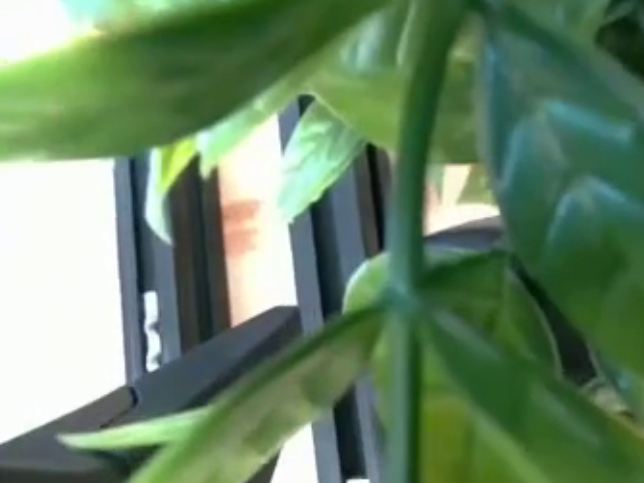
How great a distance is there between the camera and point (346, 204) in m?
0.148

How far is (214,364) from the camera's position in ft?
0.277

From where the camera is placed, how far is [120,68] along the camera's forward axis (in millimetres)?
65

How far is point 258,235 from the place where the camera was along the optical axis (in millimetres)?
169

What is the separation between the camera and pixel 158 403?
75 millimetres

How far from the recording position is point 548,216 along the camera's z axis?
0.065 metres

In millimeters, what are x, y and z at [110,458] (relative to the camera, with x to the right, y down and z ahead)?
(-19, 20, 64)

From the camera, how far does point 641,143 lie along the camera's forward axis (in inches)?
2.33

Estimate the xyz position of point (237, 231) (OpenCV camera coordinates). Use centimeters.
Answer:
(-2.1, -0.3, 17.3)

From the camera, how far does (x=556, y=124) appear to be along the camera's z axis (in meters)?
0.064

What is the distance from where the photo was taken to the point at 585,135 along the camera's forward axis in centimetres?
6.2

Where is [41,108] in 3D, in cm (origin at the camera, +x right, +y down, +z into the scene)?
(-2.7, -1.3, 6.7)
